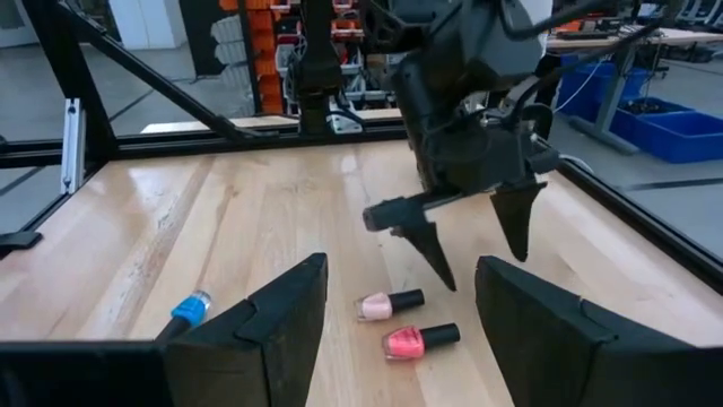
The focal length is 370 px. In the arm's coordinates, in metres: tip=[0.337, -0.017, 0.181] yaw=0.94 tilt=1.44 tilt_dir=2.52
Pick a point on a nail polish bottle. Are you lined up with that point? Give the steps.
Nail polish bottle: pixel (410, 340)
Where the gripper would land if it went straight down: below the picture
Error right in the picture ≈ 0.018 m
Error up in the picture ≈ 0.114 m
Picture right, in the arm's axes = (cos(yaw), sin(yaw)) = (cos(0.94), sin(0.94)) = (0.590, 0.808)
Picture up, in the arm's axes = (-sin(yaw), cos(yaw)) = (-0.808, 0.590)
Move = error right × picture right + error up × picture up = 0.018 × (0.590, 0.808) + 0.114 × (-0.808, 0.590) = (-0.081, 0.082) m
Goal = tip + move = (0.337, -0.017) + (-0.081, 0.082) = (0.256, 0.065) m
Length of the move = √((-0.081)² + 0.082²) = 0.115 m
Lined up (within 0.02 m)? 0.115 ≥ 0.02, so no
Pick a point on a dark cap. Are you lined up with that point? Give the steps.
Dark cap: pixel (404, 300)
Where the gripper would land if it went straight down: below the picture
Error right in the picture ≈ 0.019 m
Error up in the picture ≈ 0.157 m
Picture right, in the arm's axes = (cos(yaw), sin(yaw)) = (cos(0.94), sin(0.94)) = (0.590, 0.808)
Picture up, in the arm's axes = (-sin(yaw), cos(yaw)) = (-0.808, 0.590)
Move = error right × picture right + error up × picture up = 0.019 × (0.590, 0.808) + 0.157 × (-0.808, 0.590) = (-0.116, 0.108) m
Goal = tip + move = (0.337, -0.017) + (-0.116, 0.108) = (0.221, 0.091) m
Length of the move = √((-0.116)² + 0.108²) = 0.158 m
Lined up (within 0.02 m)? 0.158 ≥ 0.02, so no
